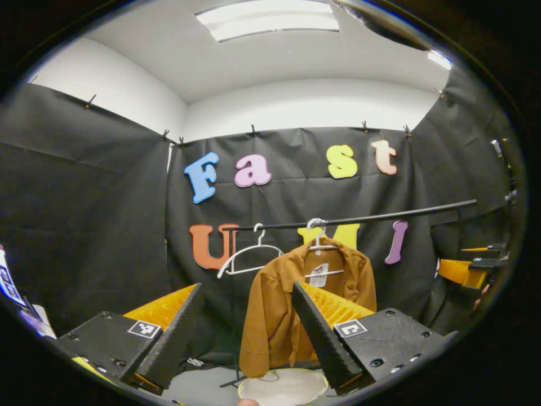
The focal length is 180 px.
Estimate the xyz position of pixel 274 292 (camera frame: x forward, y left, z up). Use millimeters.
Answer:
(444, -17, -281)

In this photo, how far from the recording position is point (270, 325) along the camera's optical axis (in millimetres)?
408

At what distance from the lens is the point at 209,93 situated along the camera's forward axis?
83.31 inches

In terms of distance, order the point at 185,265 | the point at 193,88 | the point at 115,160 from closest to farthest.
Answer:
the point at 115,160, the point at 185,265, the point at 193,88

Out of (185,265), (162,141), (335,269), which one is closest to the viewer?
(335,269)

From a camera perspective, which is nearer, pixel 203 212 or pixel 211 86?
pixel 203 212

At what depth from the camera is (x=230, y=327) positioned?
822 millimetres

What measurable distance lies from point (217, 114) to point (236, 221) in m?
1.82

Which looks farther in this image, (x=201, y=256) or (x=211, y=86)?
(x=211, y=86)

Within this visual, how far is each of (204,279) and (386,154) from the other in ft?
4.57

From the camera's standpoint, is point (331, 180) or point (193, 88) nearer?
point (331, 180)

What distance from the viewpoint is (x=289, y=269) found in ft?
1.48

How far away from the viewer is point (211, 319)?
83.3 cm

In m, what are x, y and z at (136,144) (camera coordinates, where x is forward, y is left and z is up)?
(0.793, 0.783, 0.410)

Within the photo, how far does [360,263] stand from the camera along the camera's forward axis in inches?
18.87

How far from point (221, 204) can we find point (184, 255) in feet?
1.33

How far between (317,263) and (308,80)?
2.54 m

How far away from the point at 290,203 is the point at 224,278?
0.59 m

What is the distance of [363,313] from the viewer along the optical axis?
0.08 metres

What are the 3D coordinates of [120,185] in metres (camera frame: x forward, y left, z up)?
(0.669, 0.750, 0.109)

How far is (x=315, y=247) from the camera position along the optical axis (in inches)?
18.90

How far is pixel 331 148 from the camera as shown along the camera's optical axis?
100.6 centimetres

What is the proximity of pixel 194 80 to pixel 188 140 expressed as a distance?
1.52 meters
